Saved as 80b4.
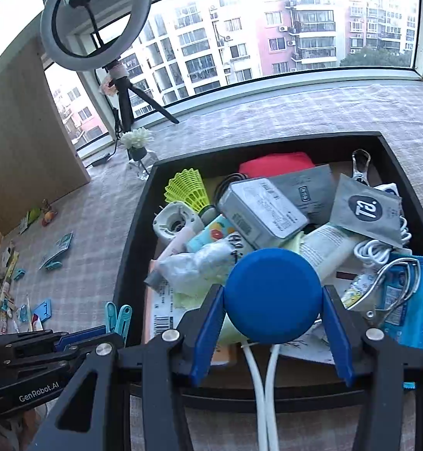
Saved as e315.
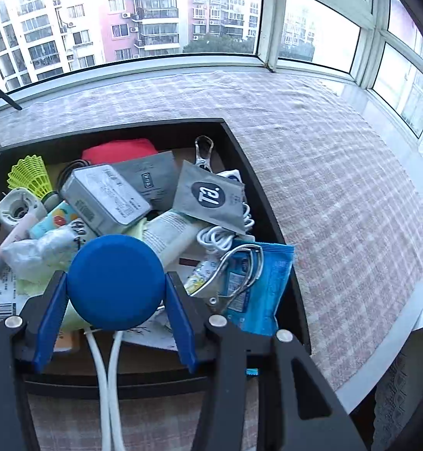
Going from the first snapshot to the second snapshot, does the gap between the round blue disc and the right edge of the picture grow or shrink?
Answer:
grow
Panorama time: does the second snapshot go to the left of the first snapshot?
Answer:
no
